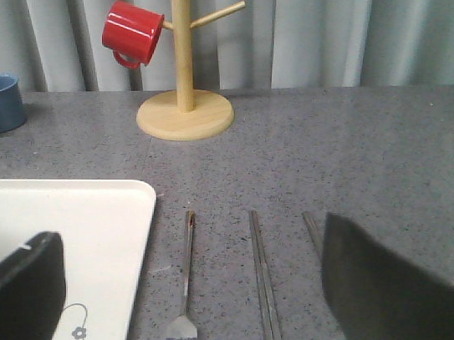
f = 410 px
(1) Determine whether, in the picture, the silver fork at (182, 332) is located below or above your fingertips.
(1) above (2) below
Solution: (2)
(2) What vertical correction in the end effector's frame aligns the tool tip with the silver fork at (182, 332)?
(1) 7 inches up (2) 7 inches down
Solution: (2)
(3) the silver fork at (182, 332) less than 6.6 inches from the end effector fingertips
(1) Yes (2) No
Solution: (2)
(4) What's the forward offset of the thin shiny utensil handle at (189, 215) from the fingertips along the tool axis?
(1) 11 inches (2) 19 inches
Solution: (1)
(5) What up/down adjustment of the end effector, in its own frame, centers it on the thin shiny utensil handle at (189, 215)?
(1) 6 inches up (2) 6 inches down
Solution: (2)
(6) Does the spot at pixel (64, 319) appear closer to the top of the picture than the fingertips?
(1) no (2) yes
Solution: (1)
